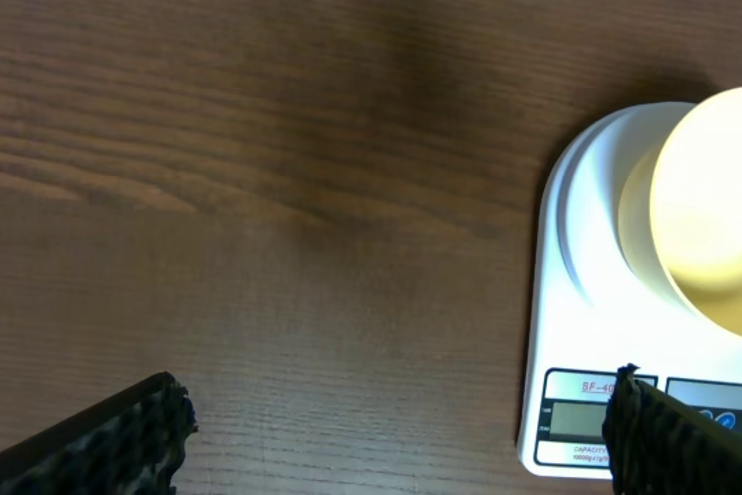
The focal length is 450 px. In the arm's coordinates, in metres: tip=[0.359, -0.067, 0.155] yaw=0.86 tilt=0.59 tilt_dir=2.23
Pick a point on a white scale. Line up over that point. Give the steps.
White scale: at (606, 325)
Where the gripper would land: (359, 340)
Gap right in the image ≈ 0.136 m
Gap up in the image ≈ 0.010 m
Image right, in the arm's axes = (cos(yaw), sin(yaw)) = (cos(0.86), sin(0.86)) = (0.652, 0.758)
Image up, in the arm's axes = (-sin(yaw), cos(yaw)) = (-0.758, 0.652)
Move = gap right × image right + gap up × image up = 0.136 × (0.652, 0.758) + 0.010 × (-0.758, 0.652) = (0.081, 0.110) m
Target = tip + move = (0.359, -0.067) + (0.081, 0.110) = (0.440, 0.043) m
Length of the move = √(0.081² + 0.110²) = 0.137 m
Lined up already (within 0.02 m)? 0.137 ≥ 0.02, so no
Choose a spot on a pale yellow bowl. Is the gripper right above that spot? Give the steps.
Pale yellow bowl: at (728, 215)
Where the gripper would land: (359, 340)
Gap right in the image ≈ 0.197 m
Gap up in the image ≈ 0.071 m
Image right, in the arm's axes = (cos(yaw), sin(yaw)) = (cos(0.86), sin(0.86)) = (0.652, 0.758)
Image up, in the arm's axes = (-sin(yaw), cos(yaw)) = (-0.758, 0.652)
Move = gap right × image right + gap up × image up = 0.197 × (0.652, 0.758) + 0.071 × (-0.758, 0.652) = (0.075, 0.196) m
Target = tip + move = (0.359, -0.067) + (0.075, 0.196) = (0.434, 0.129) m
Length of the move = √(0.075² + 0.196²) = 0.210 m
Lined up (within 0.02 m)? 0.210 ≥ 0.02, so no
